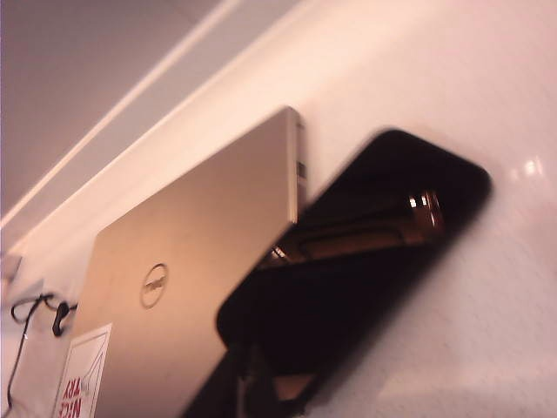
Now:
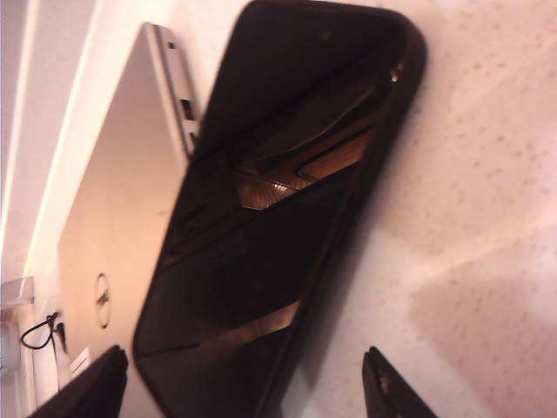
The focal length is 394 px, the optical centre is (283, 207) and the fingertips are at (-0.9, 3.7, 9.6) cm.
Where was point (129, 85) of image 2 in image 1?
[257, 139]
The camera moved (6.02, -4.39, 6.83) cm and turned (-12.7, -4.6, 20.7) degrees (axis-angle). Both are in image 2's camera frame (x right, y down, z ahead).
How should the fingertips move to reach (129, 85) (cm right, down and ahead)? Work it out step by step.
Match in image 1: (257, 139)
Lens distortion: small
Corrected for the turn = (257, 139) rotated by (12.7, 4.6, -20.7) degrees = (248, 55)
Disparity in x = 248 − 129 = 119 px
Pixels from centre = 248 − 283 = -35 px
Depth = (focal length × move right − pixels from centre × move ahead) ÷ disparity = (394 × 6.02 − (-35) × 6.83) ÷ 119 = (2371.88 − (-239.05)) ÷ 119 = 2610.93 ÷ 119 = 21.9 cm
Right of the camera = (x − centre x) × depth ÷ focal length = (129 − 283) × 21.9 ÷ 394 = -8.6 cm
Down from the camera = (y − centre y) × depth ÷ focal length = (85 − 207) × 21.9 ÷ 394 = -6.8 cm
Offset = (right, down, depth) − fingertips = (-8.6, -6.8, 21.9) − (-0.9, 3.7, 9.6) = (-7.7, -10.5, 12.3) cm
Would the fingertips close on that exact spot? no
